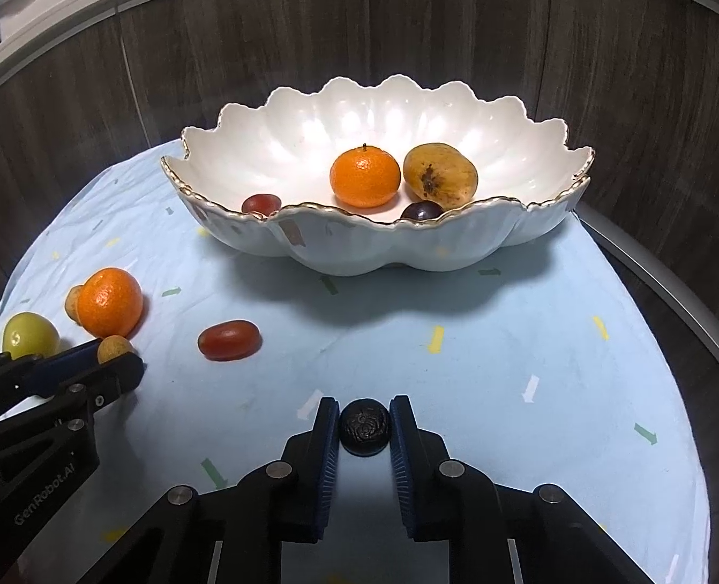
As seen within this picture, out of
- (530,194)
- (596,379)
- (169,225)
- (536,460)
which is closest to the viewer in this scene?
(536,460)

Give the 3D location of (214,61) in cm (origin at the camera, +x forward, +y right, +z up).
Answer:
(41.5, -24.1, 39.4)

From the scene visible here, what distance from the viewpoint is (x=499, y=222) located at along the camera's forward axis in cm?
11.1

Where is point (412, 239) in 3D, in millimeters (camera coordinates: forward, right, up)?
(120, 19, 20)

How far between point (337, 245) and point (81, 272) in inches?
9.59

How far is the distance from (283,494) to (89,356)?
0.143 m

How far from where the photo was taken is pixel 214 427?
0.123 meters

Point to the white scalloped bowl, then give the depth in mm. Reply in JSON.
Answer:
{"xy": [359, 251], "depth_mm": 125}

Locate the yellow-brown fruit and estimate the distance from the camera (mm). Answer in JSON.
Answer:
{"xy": [440, 175], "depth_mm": 185}

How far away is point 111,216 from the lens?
10.36 inches

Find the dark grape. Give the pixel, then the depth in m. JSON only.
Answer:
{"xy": [421, 210], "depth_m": 0.171}

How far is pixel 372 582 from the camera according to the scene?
0.257 feet

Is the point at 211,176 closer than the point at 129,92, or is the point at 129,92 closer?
the point at 211,176

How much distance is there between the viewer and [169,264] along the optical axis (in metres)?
0.204

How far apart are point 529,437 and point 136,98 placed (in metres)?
0.636

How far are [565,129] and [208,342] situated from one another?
0.888ft

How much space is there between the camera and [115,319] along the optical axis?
0.483 feet

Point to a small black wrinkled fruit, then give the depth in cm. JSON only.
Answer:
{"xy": [364, 426], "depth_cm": 11.2}

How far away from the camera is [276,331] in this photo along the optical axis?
0.520ft

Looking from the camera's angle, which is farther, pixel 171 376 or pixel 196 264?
pixel 196 264

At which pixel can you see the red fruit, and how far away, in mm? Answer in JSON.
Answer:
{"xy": [262, 203], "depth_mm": 200}

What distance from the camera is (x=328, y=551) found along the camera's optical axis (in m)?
0.087
